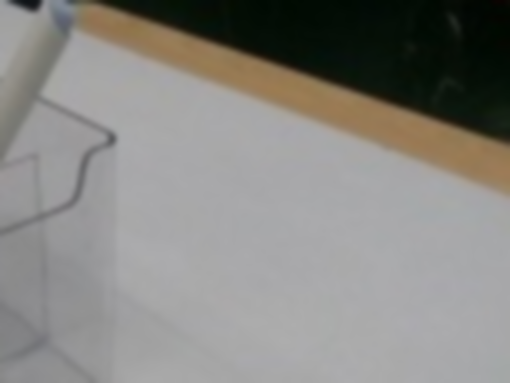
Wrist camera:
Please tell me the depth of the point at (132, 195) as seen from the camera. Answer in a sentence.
Its depth is about 42.7cm.
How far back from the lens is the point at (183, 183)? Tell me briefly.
44.2cm or so.
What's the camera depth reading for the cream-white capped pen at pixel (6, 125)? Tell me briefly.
Close to 25.6cm.
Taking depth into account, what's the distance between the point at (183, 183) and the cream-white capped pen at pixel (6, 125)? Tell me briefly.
About 19.0cm apart.
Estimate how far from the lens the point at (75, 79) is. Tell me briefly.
Somewhere near 56.6cm.
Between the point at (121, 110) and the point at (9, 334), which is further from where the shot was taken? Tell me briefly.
Looks like the point at (121, 110).
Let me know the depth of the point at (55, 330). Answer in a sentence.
It's about 25.3cm away.
